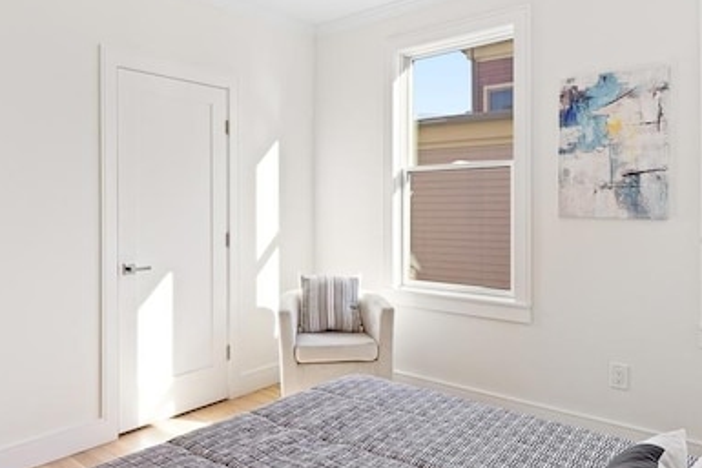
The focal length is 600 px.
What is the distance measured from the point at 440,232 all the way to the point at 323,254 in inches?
36.2

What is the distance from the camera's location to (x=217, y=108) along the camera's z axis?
3.71m

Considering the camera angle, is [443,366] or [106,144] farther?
[443,366]

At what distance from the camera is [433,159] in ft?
13.2

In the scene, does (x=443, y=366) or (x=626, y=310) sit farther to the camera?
(x=443, y=366)

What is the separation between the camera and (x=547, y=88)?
134 inches

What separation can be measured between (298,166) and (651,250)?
2.32 meters

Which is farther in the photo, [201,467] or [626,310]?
[626,310]

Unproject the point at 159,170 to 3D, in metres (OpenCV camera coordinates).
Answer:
(-1.12, -0.37, 3.37)

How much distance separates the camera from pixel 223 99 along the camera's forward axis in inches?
147

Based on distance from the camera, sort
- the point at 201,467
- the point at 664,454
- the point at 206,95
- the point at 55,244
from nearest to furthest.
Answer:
the point at 664,454 → the point at 201,467 → the point at 55,244 → the point at 206,95

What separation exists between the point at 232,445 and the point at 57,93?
6.81 feet

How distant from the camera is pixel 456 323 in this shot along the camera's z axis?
3.78 metres

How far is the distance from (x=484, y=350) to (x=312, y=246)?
1.48 m

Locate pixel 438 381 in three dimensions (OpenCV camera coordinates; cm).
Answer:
(55, 94, 385)

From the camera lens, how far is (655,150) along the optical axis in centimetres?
305

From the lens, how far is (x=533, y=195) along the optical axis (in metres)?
3.47

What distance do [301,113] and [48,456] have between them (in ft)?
8.98

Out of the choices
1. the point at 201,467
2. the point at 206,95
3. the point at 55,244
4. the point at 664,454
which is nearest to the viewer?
the point at 664,454

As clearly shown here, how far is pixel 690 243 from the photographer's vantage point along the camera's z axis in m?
2.98

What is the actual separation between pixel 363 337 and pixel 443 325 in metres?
0.56

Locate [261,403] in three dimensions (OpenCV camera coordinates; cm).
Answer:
(-58, 109, 380)

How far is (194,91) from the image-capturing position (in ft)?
11.6
